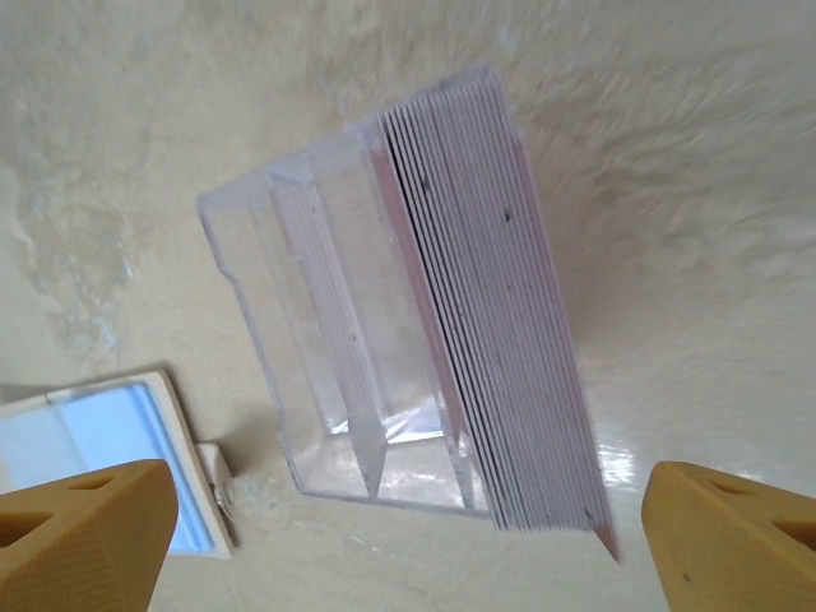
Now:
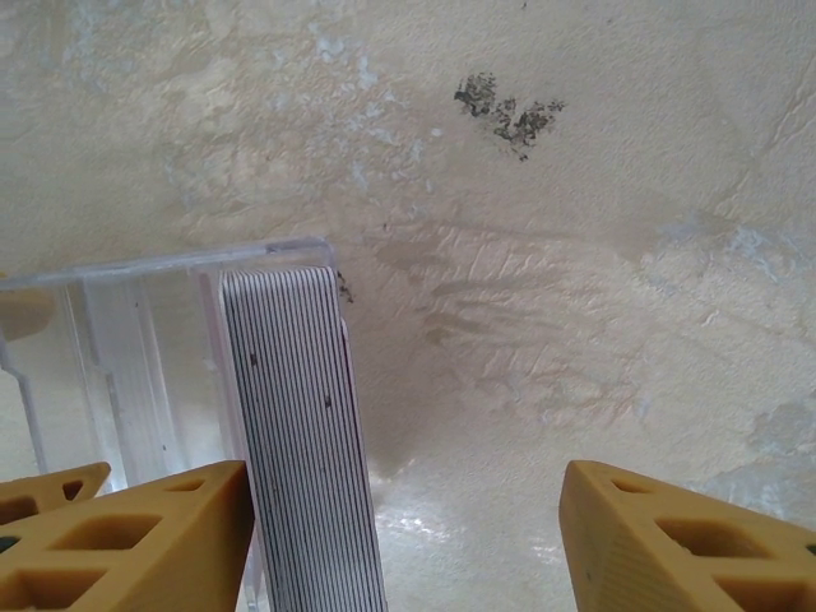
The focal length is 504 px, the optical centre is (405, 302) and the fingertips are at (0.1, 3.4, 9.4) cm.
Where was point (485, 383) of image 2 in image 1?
[672, 240]
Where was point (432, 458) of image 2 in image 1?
[615, 332]
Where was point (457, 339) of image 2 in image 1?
[634, 196]
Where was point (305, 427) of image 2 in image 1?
[487, 244]
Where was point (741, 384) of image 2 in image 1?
out of view
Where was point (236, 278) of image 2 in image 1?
[398, 108]
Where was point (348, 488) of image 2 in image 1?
[539, 307]
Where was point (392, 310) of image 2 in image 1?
[556, 178]
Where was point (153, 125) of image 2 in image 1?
[303, 42]
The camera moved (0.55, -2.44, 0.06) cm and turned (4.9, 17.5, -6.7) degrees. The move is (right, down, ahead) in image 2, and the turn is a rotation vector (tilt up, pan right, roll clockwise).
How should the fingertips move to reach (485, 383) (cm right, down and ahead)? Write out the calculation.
In image 1: (672, 240)
Lens distortion: small
Corrected for the turn = (672, 240) rotated by (-4.9, -17.5, 6.7) degrees = (499, 307)
Disparity in y = 307 − 383 = -76 px
Pixels from centre = 307 − 302 = 5 px
Depth = (focal length × move down − pixels from centre × move ahead) / disparity = (504 × (-2.44) − 5 × 0.06) / (-76) = (-1229.76 − 0.3) / (-76) = -1230.06 / (-76) = 16.2 cm
Right of the camera = (x − centre x) × depth / focal length = (485 − 405) × 16.2 / 504 = 2.6 cm
Down from the camera = (y − centre y) × depth / focal length = (383 − 302) × 16.2 / 504 = 2.6 cm
Offset = (right, down, depth) − fingertips = (2.6, 2.6, 16.2) − (0.1, 3.4, 9.4) = (2.5, -0.8, 6.8) cm
Would closing now pinch that exact spot? no
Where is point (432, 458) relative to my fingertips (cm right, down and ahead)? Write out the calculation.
In image 1: (615, 332)
Lens distortion: small
Corrected for the turn = (615, 332) rotated by (-4.9, -17.5, 6.7) degrees = (445, 386)
Disparity in y = 386 − 458 = -72 px
Pixels from centre = 386 − 302 = 84 px
Depth = (focal length × move down − pixels from centre × move ahead) / disparity = (504 × (-2.44) − 84 × 0.06) / (-72) = (-1229.76 − 5.04) / (-72) = -1234.8 / (-72) = 17.1 cm
Right of the camera = (x − centre x) × depth / focal length = (432 − 405) × 17.1 / 504 = 0.9 cm
Down from the camera = (y − centre y) × depth / focal length = (458 − 302) × 17.1 / 504 = 5.3 cm
Offset = (right, down, depth) − fingertips = (0.9, 5.3, 17.1) − (0.1, 3.4, 9.4) = (0.8, 1.9, 7.7) cm
Would closing now pinch that exact spot? no
